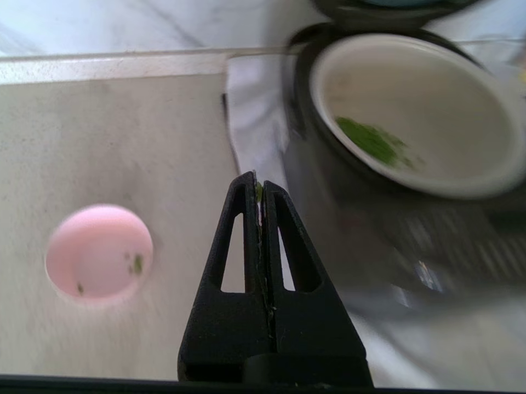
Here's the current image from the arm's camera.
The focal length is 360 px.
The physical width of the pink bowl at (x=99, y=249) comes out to 4.9 inches.
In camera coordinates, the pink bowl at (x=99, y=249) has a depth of 17.4 inches.
